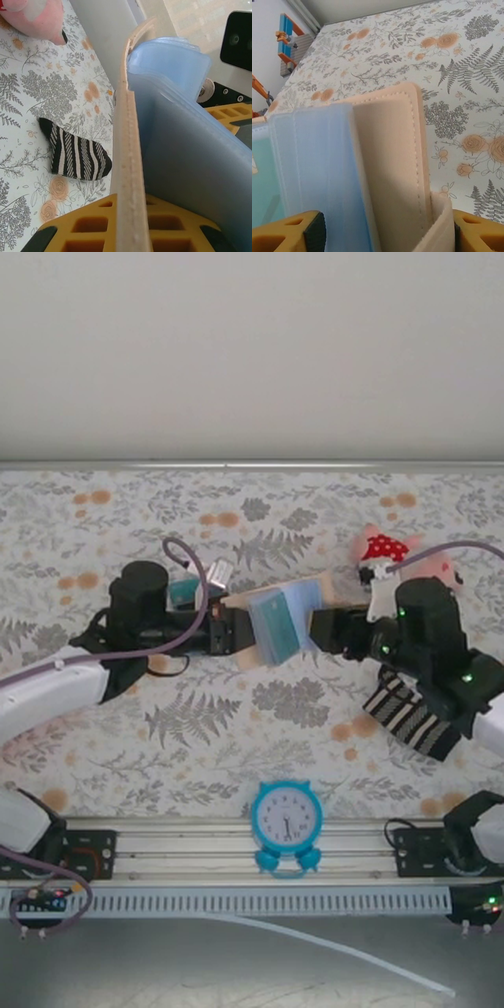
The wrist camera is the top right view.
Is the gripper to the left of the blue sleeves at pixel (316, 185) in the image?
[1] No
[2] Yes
1
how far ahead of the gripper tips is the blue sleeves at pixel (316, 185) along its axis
16 mm.
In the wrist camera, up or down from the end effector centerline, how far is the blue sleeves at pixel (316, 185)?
6 mm up.
